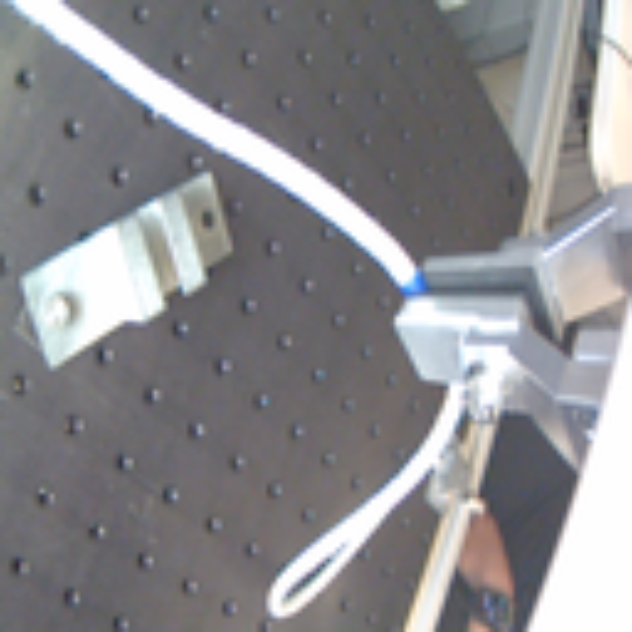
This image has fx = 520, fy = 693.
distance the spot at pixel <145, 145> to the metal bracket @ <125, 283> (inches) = 2.0
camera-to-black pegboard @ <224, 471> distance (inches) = 9.3
